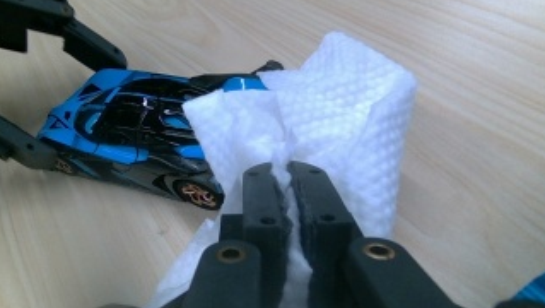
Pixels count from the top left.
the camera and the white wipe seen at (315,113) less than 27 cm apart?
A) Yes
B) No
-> A
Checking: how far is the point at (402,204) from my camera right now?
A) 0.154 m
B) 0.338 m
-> A
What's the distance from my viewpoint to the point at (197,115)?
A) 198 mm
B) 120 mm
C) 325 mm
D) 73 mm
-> B
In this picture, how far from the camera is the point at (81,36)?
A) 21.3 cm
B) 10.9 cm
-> A
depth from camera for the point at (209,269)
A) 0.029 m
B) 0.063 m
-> B
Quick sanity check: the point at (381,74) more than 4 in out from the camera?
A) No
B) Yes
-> B
